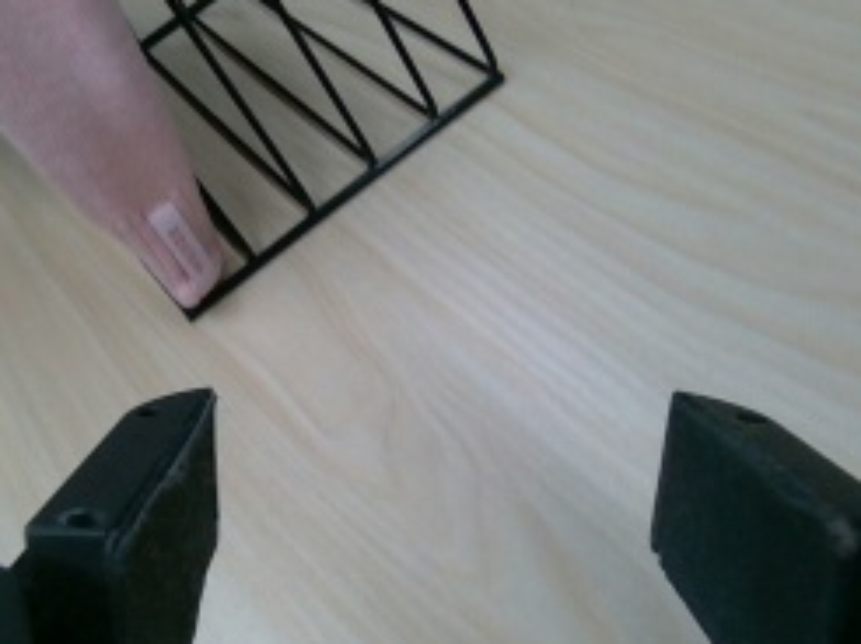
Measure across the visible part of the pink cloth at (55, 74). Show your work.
Real span ≈ 5.1 cm
Edges: (5, 131), (117, 6)
Apparent span = sqrt((117 - 5)^2 + (131 - 6)^2) = 168 px
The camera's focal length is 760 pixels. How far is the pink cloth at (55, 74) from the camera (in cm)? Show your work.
Distance = focal length * real span / apparent span = 760 * 5.1 / 168 = 23.1 cm
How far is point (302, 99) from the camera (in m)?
0.336
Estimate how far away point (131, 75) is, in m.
0.236
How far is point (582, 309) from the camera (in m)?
0.242
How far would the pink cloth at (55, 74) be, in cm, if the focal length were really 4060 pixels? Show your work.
Distance = focal length * real span / apparent span = 4060 * 5.1 / 168 = 123.2 cm
